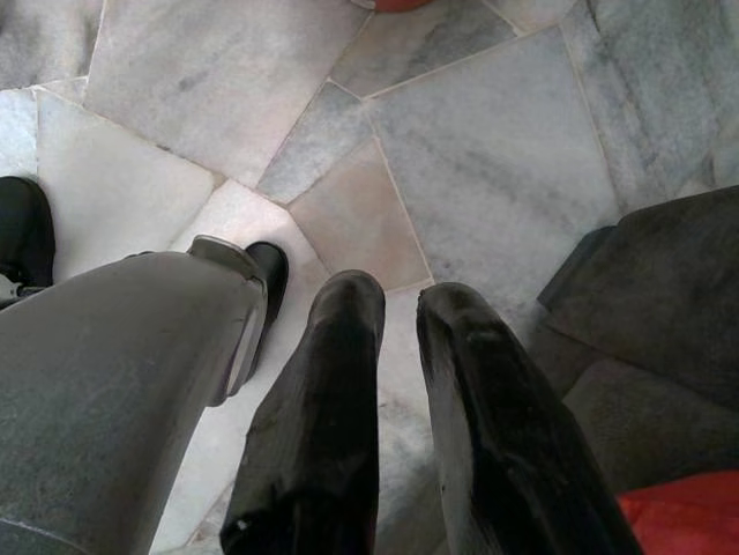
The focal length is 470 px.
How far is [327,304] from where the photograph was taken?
0.274ft

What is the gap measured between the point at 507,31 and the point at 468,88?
0.09 metres

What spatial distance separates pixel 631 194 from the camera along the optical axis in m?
0.67

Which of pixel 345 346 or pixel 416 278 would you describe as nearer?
pixel 345 346

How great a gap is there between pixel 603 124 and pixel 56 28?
0.72 meters

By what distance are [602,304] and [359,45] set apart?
435mm

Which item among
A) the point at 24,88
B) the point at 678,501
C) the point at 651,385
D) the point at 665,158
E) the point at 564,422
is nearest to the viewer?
the point at 564,422

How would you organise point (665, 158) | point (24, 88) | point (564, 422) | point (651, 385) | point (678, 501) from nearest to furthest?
point (564, 422) → point (678, 501) → point (651, 385) → point (24, 88) → point (665, 158)

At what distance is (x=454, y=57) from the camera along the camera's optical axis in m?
0.61

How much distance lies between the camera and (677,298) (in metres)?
0.41

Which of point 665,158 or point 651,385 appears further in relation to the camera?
point 665,158

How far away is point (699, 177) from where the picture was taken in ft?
2.24

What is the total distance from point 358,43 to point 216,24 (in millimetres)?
180

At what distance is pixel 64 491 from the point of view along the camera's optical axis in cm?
9.2

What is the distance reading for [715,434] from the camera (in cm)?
29.2

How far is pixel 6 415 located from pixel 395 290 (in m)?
0.56

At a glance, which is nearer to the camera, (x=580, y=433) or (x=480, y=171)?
(x=580, y=433)

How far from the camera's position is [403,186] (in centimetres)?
62.6

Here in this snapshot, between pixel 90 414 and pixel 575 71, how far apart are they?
0.71 meters

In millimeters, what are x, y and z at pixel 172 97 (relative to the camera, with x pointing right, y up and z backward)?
(-247, 221, -585)

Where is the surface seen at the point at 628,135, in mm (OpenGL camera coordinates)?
(374, 196, -660)

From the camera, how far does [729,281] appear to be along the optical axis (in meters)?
0.38

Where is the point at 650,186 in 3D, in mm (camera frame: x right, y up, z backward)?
(414, 126, -673)
